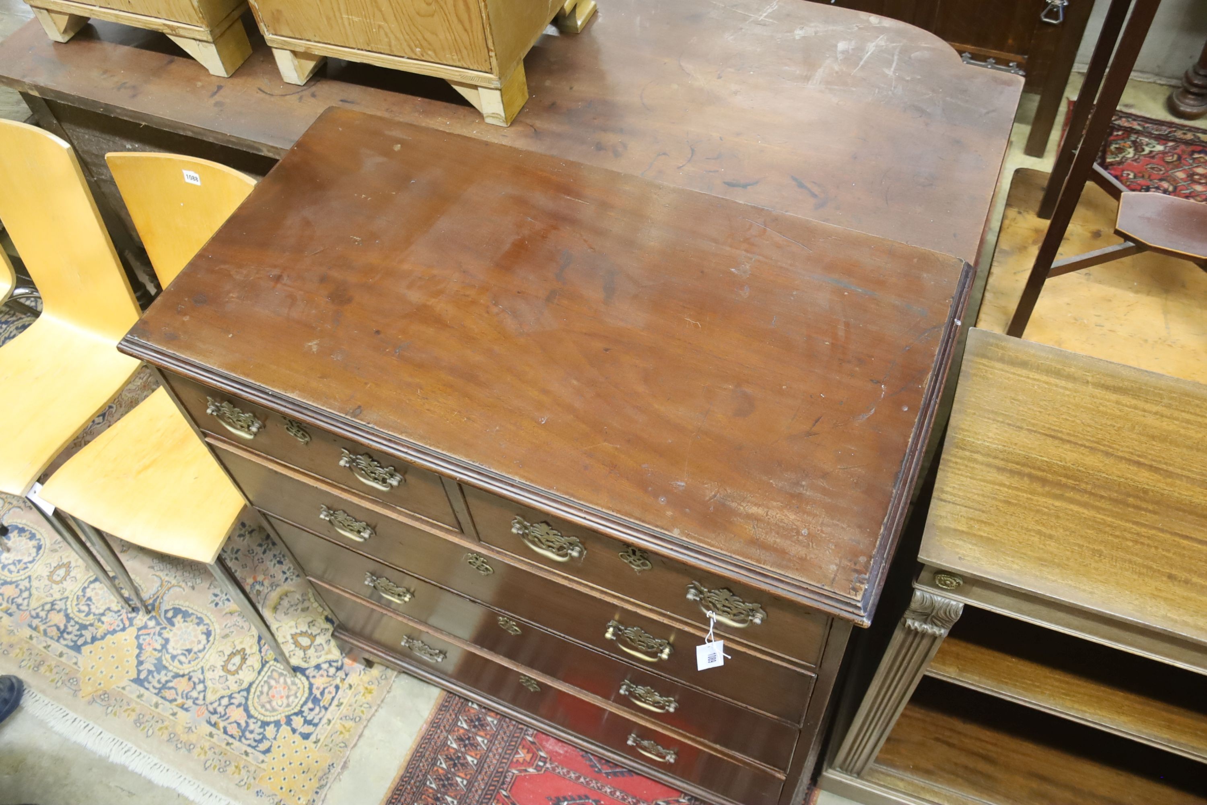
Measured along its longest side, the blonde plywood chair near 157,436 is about 0.9 m.
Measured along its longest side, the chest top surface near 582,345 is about 1.1 m.
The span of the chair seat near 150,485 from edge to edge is 0.3 m.
